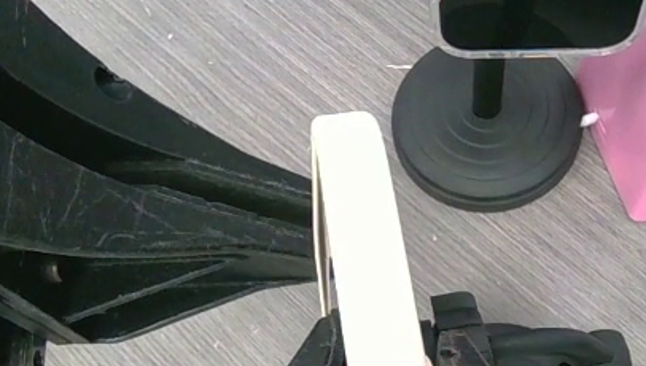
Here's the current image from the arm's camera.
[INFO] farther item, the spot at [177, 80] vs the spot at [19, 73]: The spot at [177, 80]
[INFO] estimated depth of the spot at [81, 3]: 50.8 cm
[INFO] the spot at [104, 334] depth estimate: 19.5 cm
